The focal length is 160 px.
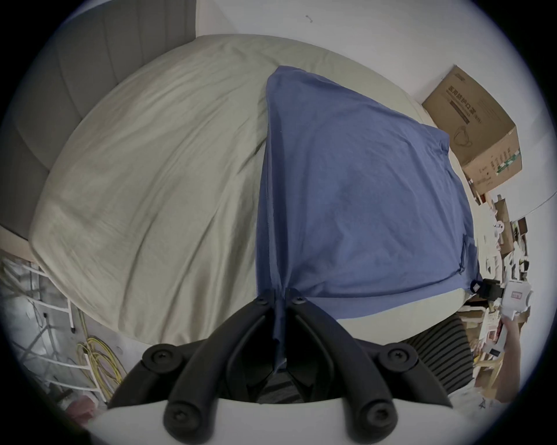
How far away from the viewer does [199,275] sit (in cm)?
14.7

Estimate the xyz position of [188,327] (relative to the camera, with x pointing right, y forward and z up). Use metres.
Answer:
(-0.096, 0.134, -0.110)

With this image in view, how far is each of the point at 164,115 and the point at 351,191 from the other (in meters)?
0.299

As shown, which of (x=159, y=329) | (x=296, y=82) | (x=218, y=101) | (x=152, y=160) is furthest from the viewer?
(x=296, y=82)

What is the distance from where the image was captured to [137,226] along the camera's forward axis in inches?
5.35

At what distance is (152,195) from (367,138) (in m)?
0.332

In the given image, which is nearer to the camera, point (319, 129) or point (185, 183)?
point (185, 183)

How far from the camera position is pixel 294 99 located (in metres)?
0.225

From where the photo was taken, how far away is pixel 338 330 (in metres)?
0.061

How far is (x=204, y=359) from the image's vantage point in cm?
4.1

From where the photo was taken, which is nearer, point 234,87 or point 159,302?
point 159,302

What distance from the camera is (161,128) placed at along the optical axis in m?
0.168

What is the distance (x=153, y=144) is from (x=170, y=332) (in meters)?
0.231

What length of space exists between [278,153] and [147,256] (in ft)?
0.626

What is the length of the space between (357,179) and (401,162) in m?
0.134

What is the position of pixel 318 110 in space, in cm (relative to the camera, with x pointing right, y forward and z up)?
(6.6, 22.8, 18.8)

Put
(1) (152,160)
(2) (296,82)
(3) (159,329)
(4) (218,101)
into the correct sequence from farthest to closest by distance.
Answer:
1. (2) (296,82)
2. (4) (218,101)
3. (1) (152,160)
4. (3) (159,329)

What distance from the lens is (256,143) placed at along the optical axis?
0.628 feet

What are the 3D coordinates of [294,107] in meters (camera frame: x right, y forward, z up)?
(0.024, 0.221, 0.185)

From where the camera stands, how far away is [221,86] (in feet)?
0.717

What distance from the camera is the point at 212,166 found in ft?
0.558

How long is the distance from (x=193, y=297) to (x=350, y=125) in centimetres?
33.8

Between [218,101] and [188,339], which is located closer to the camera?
[188,339]
